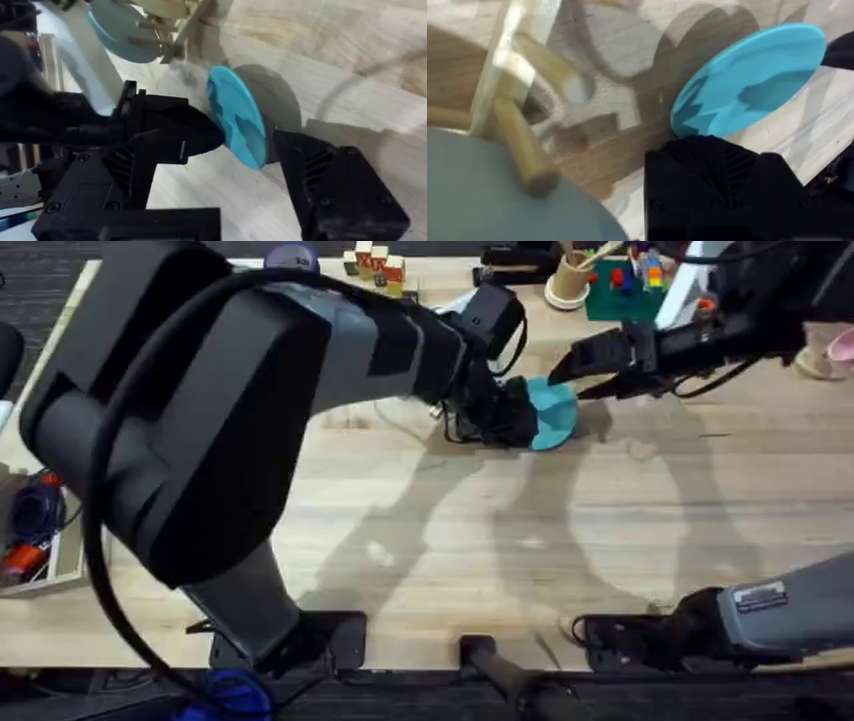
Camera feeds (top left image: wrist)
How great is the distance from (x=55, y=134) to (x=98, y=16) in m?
0.141

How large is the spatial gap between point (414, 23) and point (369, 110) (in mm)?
66

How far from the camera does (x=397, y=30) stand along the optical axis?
0.576ft

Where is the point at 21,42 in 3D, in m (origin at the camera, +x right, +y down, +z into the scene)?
(-0.560, -0.213, 0.699)

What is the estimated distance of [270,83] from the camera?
0.253 m

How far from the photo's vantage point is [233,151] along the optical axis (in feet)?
0.961

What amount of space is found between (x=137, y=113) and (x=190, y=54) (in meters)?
0.129

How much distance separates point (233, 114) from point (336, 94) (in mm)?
106

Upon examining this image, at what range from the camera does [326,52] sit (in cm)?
21.1

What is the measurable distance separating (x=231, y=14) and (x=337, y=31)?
0.386 ft

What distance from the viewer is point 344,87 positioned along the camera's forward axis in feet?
0.672

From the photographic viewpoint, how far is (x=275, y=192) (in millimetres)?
269

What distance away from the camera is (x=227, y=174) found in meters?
0.316

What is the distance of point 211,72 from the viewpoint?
26.2 centimetres

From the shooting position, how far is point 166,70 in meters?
0.372

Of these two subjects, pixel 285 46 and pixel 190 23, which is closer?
pixel 285 46

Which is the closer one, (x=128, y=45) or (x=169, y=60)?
(x=128, y=45)

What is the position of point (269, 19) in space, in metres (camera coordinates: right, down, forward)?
(0.053, -0.096, 0.242)

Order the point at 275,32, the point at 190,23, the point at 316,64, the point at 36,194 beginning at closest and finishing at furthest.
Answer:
the point at 316,64
the point at 275,32
the point at 190,23
the point at 36,194

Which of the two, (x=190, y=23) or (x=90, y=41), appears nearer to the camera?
(x=90, y=41)

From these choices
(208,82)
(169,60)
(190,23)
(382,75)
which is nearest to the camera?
(382,75)

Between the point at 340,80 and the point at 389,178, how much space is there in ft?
0.284

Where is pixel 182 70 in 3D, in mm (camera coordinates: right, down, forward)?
(-48, -66, 345)
